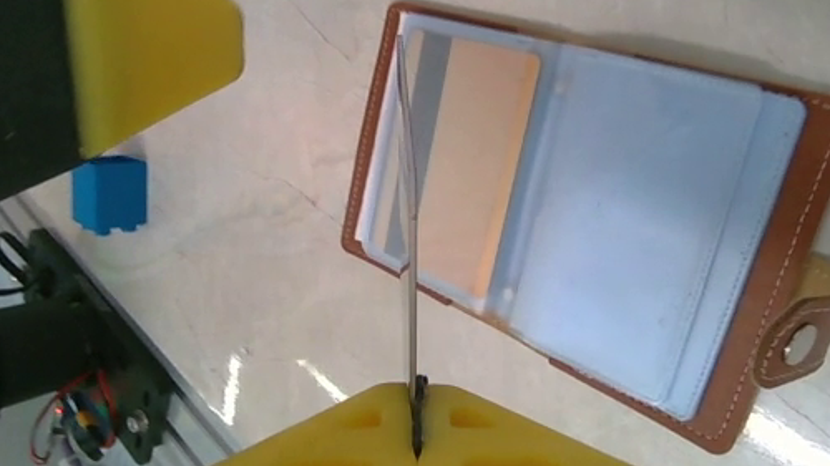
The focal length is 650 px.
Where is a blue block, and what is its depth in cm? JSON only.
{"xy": [110, 194], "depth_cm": 37.9}
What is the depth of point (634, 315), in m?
0.19
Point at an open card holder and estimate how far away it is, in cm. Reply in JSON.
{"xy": [615, 208], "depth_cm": 19.3}
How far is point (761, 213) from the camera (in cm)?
16.9
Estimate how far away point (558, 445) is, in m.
0.07
